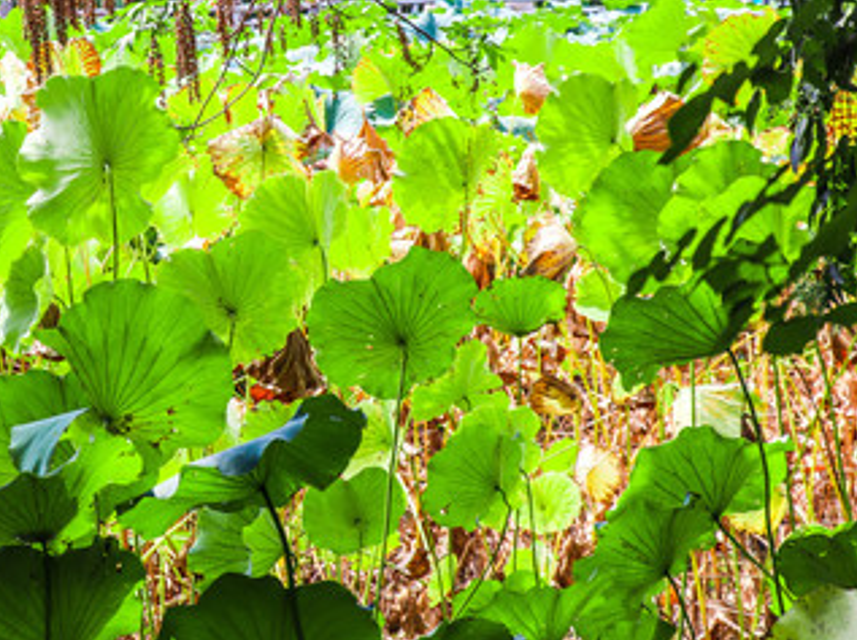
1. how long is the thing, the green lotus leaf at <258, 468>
Around 46cm, longest side.
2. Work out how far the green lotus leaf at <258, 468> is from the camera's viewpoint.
Roughly 405cm.
